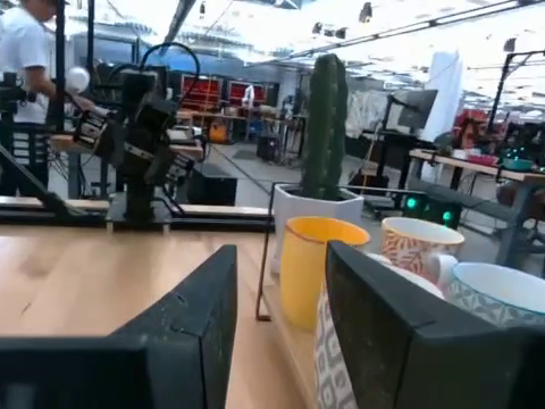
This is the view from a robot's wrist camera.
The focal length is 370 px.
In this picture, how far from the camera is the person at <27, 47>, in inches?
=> 68 in
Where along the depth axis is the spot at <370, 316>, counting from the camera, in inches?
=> 3 in
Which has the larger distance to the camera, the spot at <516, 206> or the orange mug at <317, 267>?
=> The spot at <516, 206>
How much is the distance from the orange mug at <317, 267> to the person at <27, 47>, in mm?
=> 2046 mm
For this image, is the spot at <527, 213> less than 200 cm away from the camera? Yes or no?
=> No
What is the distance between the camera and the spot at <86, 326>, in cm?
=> 40 cm
